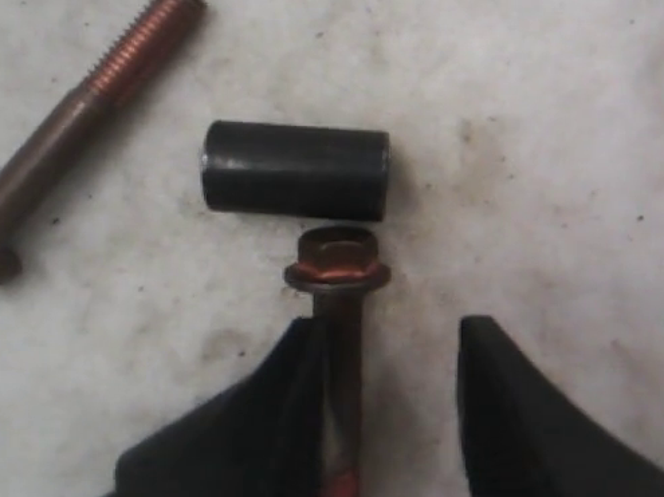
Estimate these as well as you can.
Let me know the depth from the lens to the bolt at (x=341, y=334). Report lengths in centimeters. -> 12.4
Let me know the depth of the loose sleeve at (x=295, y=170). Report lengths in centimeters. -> 11.9
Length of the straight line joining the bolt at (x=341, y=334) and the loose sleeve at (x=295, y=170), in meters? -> 0.032
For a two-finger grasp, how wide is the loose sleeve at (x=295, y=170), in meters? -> 0.016
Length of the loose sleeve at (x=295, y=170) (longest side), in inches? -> 1.3
